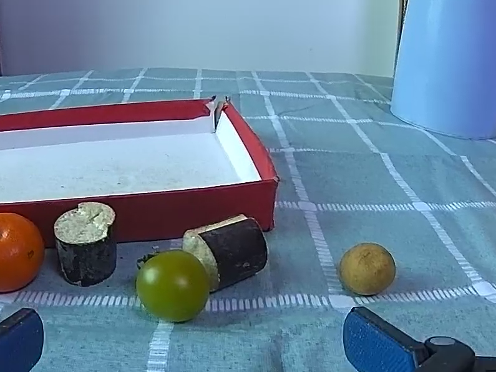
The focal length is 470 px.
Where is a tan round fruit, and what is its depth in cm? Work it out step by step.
Location: (367, 268)
Edges: (366, 242), (366, 296)
Apparent size = 296 - 242 = 54 px
True size ≈ 2.8 cm
Depth = focal length * true size / apparent size = 470 * 2.8 / 54 = 24.4 cm
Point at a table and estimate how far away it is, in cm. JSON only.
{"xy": [479, 235], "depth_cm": 28.7}
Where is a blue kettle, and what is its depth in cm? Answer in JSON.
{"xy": [448, 34], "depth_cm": 46.0}
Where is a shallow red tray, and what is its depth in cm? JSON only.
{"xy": [45, 222], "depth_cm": 26.6}
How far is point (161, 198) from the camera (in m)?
0.27
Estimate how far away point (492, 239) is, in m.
0.28
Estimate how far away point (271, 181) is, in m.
0.28
